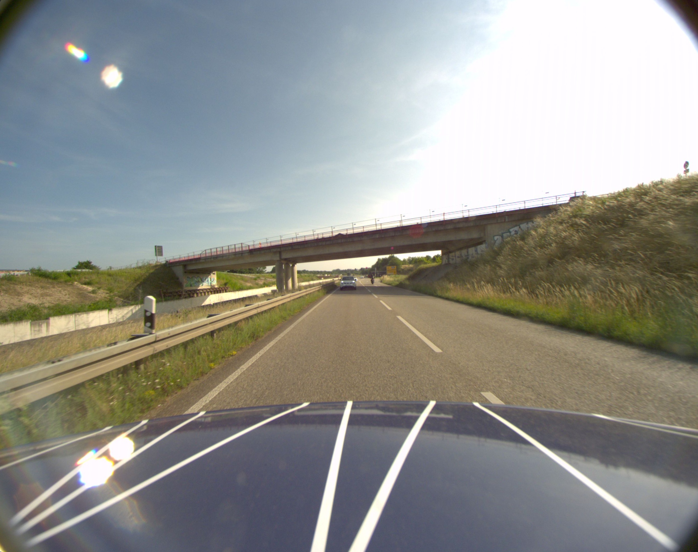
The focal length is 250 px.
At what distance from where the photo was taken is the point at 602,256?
1138 cm

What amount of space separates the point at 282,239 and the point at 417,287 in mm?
25639

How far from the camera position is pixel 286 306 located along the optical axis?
10.6m

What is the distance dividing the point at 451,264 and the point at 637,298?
2236cm

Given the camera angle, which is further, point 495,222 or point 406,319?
point 495,222

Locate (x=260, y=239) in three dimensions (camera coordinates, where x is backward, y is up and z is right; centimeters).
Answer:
(-4277, 681, -1564)

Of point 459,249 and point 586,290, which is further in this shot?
point 459,249

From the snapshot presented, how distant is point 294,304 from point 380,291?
1287cm

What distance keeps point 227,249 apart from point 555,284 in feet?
163

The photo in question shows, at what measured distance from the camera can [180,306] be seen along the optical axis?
146 feet

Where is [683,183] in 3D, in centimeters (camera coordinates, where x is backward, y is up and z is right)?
(-1176, 456, 1597)

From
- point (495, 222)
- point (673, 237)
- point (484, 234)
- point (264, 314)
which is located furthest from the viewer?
point (484, 234)

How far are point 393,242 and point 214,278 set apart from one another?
58.0m

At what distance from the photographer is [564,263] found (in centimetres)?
1263

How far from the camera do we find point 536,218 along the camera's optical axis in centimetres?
2279

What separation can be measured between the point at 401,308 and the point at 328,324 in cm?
479

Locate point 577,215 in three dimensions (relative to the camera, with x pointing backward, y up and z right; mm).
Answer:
(-16313, 4210, 15124)

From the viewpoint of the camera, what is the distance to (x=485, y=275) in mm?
17464

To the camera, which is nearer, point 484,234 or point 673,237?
point 673,237

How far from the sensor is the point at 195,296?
192 ft

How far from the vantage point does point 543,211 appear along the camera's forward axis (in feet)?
73.4

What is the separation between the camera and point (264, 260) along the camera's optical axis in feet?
145

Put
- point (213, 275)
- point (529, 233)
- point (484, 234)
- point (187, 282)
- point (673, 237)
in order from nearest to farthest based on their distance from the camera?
point (673, 237) → point (529, 233) → point (484, 234) → point (187, 282) → point (213, 275)
